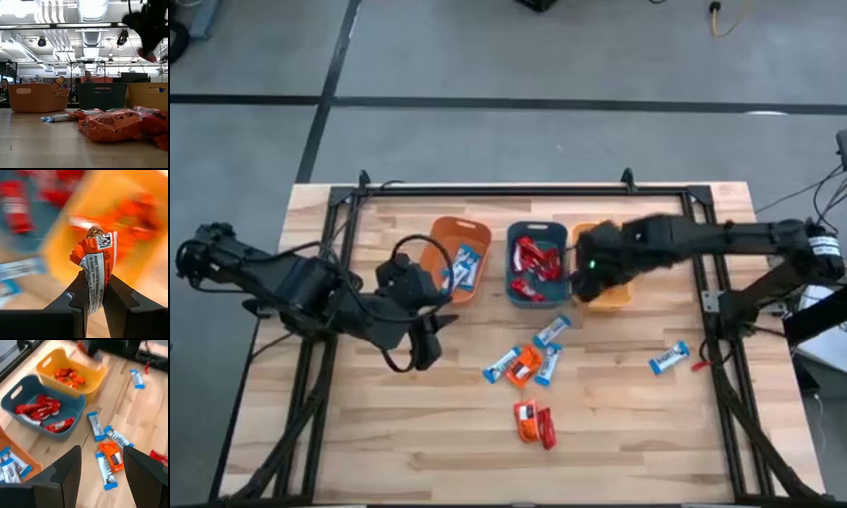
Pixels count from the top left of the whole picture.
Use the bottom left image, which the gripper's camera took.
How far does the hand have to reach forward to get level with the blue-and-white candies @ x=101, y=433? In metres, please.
about 0.311 metres
